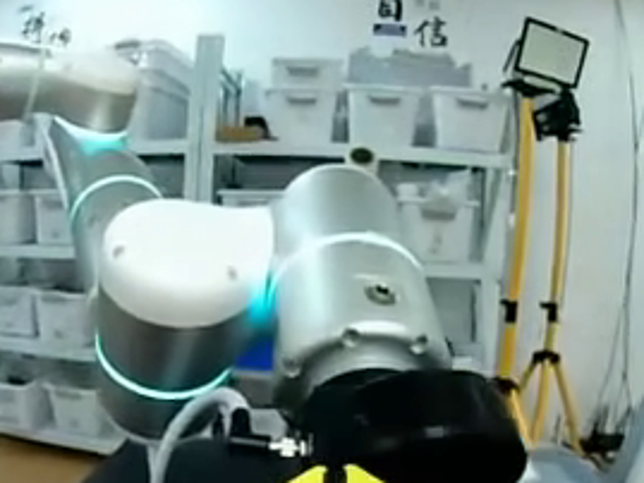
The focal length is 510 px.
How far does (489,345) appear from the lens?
2.209m

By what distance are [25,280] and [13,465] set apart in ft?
3.276

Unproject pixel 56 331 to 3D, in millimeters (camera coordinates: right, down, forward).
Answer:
(-1130, 357, 1910)

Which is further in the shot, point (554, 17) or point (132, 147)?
point (554, 17)

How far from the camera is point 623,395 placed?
2.299 metres

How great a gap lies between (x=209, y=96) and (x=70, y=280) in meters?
1.243

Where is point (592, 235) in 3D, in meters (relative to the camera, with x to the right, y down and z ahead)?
(1.359, -0.054, 2.294)

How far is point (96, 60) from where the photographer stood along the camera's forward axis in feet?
1.787

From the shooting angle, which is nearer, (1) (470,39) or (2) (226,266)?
(2) (226,266)

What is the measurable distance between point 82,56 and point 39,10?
2583 millimetres

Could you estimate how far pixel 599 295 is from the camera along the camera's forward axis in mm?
2296

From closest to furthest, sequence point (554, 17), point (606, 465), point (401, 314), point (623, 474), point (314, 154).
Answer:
point (401, 314) < point (623, 474) < point (314, 154) < point (606, 465) < point (554, 17)

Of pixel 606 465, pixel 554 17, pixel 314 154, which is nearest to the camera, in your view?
pixel 314 154

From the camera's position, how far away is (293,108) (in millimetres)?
1923

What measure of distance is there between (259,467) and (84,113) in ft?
1.649

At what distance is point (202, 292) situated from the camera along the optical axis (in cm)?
27.1

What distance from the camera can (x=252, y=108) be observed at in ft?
7.719

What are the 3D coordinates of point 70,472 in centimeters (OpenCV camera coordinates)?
(-110.5, 97.3, 183.1)

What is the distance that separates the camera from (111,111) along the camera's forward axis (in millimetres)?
562

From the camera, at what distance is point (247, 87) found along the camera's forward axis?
2.358 meters

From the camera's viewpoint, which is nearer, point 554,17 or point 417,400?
point 417,400

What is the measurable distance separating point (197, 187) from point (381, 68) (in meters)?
1.078

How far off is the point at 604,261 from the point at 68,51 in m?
2.500
